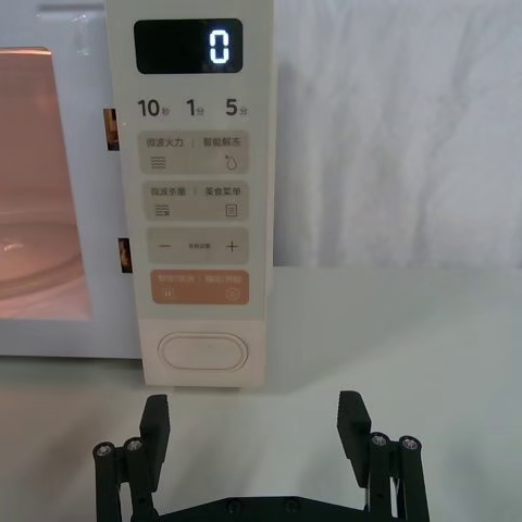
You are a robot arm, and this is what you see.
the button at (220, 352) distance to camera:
27.6 centimeters
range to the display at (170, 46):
20.8 centimeters
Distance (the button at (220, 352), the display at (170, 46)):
17.8 centimeters
